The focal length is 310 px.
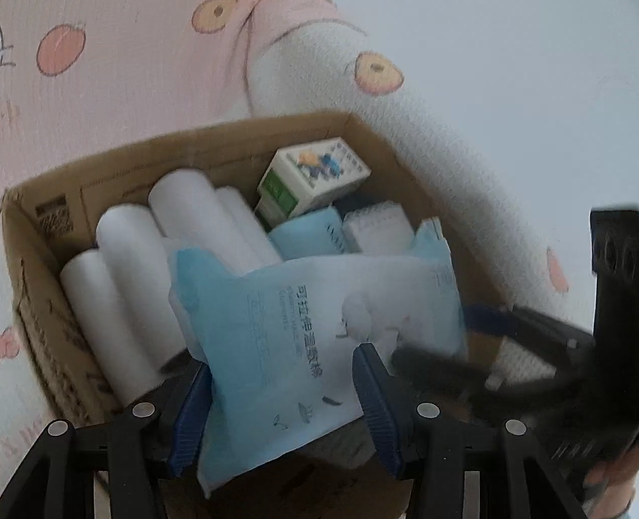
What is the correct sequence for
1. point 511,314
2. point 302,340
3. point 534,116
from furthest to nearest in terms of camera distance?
point 534,116 > point 511,314 > point 302,340

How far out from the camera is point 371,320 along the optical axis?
132 mm

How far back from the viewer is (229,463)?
0.095 metres

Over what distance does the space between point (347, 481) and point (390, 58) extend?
1.194ft

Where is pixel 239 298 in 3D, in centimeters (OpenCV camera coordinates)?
(-2.8, 1.3, 10.5)

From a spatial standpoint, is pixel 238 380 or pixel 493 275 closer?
pixel 238 380

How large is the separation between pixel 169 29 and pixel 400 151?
1.066ft

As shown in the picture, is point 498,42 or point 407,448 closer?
point 407,448

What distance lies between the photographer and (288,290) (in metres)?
0.113

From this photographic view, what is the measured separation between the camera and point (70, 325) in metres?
0.126

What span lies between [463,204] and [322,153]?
0.128 meters

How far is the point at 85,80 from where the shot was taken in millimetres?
245

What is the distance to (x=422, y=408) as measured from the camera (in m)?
0.074

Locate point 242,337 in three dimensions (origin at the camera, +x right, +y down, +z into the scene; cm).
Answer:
(-2.6, 2.6, 10.1)

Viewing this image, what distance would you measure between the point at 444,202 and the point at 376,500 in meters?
0.229

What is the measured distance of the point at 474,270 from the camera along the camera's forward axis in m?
0.249

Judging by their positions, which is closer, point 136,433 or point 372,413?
point 136,433

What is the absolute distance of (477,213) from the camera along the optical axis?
0.243 m

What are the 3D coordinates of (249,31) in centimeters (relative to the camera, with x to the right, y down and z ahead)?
(-7.8, -28.2, 29.8)

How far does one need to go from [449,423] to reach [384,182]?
9.20 inches

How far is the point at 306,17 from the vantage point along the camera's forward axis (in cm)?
27.0

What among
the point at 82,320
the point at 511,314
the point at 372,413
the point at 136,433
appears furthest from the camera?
the point at 511,314

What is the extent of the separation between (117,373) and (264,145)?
186 mm
